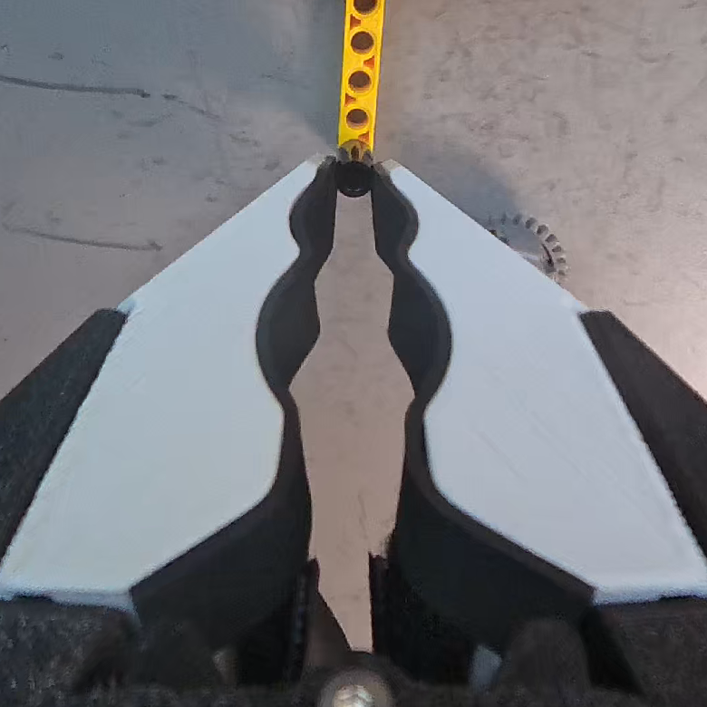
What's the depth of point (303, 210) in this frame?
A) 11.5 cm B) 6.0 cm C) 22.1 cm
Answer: A
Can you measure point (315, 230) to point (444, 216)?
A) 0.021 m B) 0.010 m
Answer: A
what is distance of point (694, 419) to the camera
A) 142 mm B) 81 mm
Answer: B
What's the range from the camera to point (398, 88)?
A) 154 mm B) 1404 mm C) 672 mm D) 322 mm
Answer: A
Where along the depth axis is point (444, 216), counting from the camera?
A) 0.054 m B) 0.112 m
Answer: B
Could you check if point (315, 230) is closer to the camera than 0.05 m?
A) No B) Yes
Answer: A
